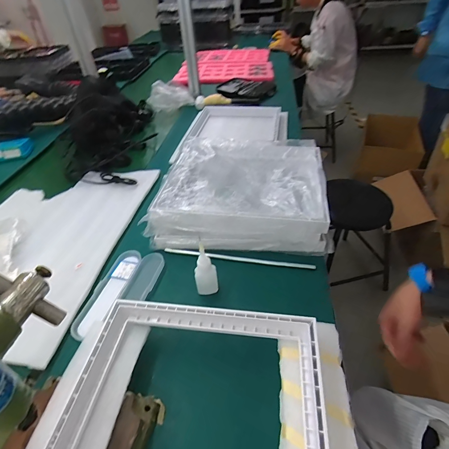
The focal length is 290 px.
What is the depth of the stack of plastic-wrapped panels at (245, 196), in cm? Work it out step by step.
Endpoints: (139, 222), (329, 227)
Physical size: about 41.4 cm
Size in pixels = sqrt((329 - 139)^2 + (227 - 222)^2) = 190 px
Depth = focal length * physical size / size in pixels = 290 * 41.4 / 190 = 63.2 cm
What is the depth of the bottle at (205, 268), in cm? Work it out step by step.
Endpoints: (200, 241), (208, 295)
Physical size: about 8.6 cm
Size in pixels = sqrt((208 - 200)^2 + (295 - 241)^2) = 55 px
Depth = focal length * physical size / size in pixels = 290 * 8.6 / 55 = 45.3 cm
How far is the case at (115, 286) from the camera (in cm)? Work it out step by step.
Endpoints: (144, 256), (81, 341)
Physical size: about 18.0 cm
Size in pixels = sqrt((144 - 81)^2 + (341 - 256)^2) = 106 px
Depth = focal length * physical size / size in pixels = 290 * 18.0 / 106 = 49.2 cm
